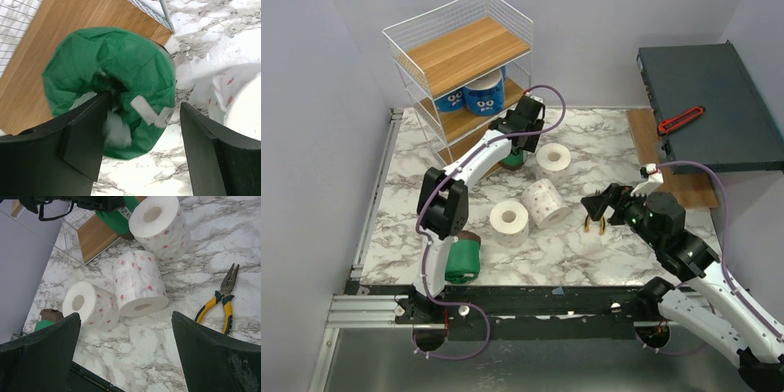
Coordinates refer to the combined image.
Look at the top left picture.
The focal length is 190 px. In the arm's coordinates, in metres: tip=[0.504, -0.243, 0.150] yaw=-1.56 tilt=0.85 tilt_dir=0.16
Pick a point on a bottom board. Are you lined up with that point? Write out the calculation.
Bottom board: pixel (52, 38)
Going straight down, the gripper lands at: (140, 106)
Error right in the picture ≈ -0.162 m
Error up in the picture ≈ 0.083 m
Picture right, in the arm's axes = (cos(yaw), sin(yaw)) = (cos(-1.56), sin(-1.56)) = (0.011, -1.000)
Picture up, in the arm's axes = (-sin(yaw), cos(yaw)) = (1.000, 0.011)
Move = error right · picture right + error up · picture up = -0.162 · (0.011, -1.000) + 0.083 · (1.000, 0.011) = (0.081, 0.163) m
Target = tip + move = (0.504, -0.243) + (0.081, 0.163) = (0.585, -0.080) m
Length of the move = √(0.081² + 0.163²) = 0.182 m
Lined up (within 0.02 m)? 0.182 ≥ 0.02, so no
